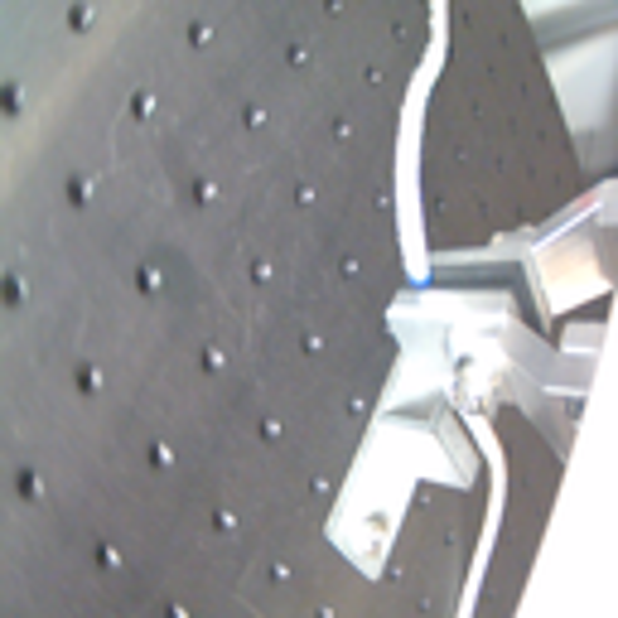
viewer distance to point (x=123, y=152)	0.125 meters
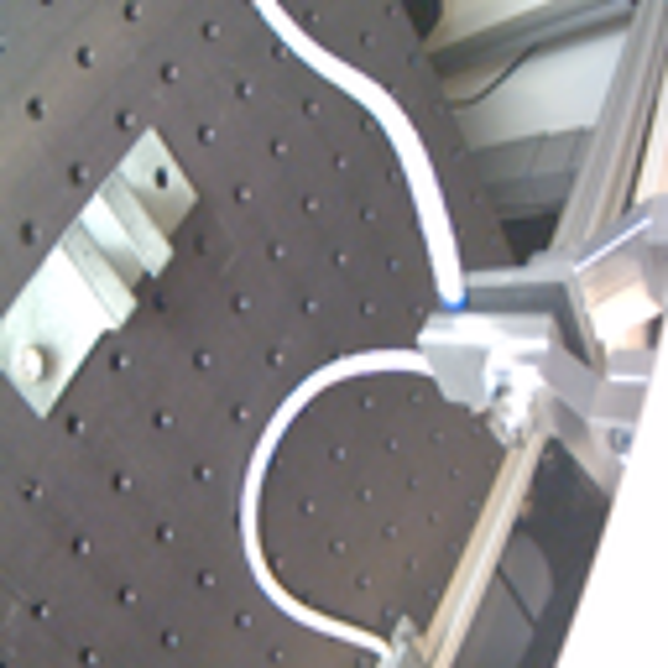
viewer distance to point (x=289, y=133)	0.245 meters
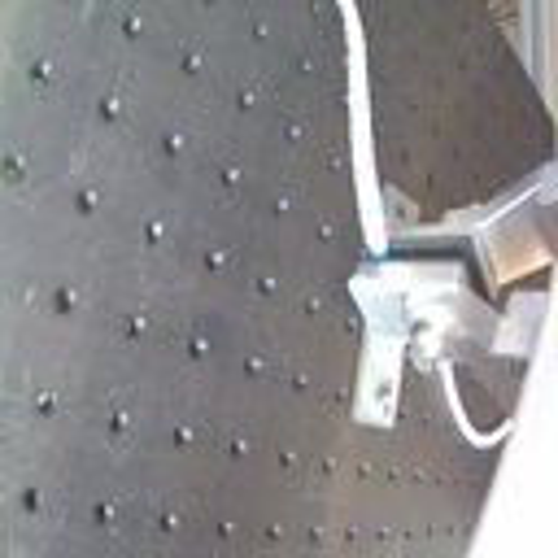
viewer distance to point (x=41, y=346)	0.131 meters
